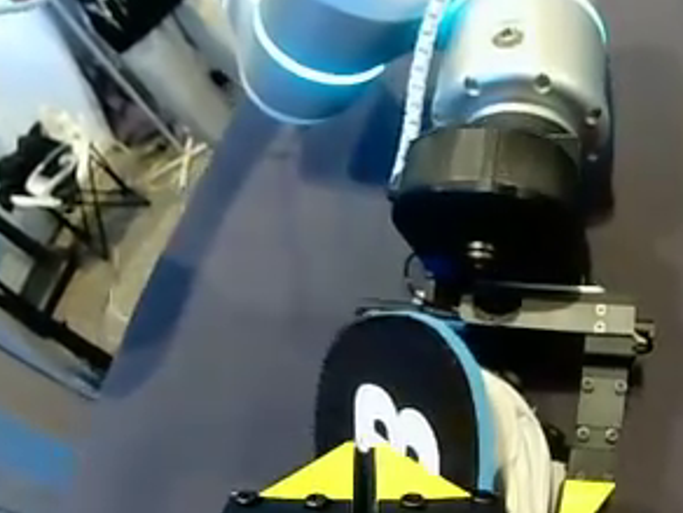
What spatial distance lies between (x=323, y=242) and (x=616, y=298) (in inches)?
8.86

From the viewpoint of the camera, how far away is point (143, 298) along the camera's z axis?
16.91 inches

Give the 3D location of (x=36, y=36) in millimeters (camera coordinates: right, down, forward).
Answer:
(-1815, -1294, 2289)

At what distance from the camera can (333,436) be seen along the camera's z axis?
0.144m

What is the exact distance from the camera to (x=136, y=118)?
2716mm

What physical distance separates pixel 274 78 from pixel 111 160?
2.860 meters

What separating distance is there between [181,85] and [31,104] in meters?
1.680

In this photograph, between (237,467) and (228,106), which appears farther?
(228,106)

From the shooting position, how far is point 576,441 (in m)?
0.167

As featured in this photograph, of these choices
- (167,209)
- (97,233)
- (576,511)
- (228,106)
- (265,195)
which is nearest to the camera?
(576,511)

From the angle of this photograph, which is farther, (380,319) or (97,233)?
(97,233)

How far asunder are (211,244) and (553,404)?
1.020ft

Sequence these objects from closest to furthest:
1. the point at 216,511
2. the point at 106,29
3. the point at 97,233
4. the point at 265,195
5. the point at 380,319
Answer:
the point at 380,319 → the point at 216,511 → the point at 265,195 → the point at 106,29 → the point at 97,233

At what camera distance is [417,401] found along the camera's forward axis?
0.401ft

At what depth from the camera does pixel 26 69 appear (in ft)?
7.555

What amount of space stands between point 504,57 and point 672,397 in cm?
18.5

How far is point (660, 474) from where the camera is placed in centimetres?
17.6

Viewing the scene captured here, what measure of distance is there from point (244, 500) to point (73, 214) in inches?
104.96

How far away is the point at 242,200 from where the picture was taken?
44.2cm

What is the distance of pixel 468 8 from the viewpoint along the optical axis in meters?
0.238

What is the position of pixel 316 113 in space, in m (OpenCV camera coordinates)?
(-0.018, -0.103, 0.345)

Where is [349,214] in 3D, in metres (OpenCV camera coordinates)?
(0.006, -0.031, 0.367)

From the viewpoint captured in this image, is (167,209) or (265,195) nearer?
(265,195)
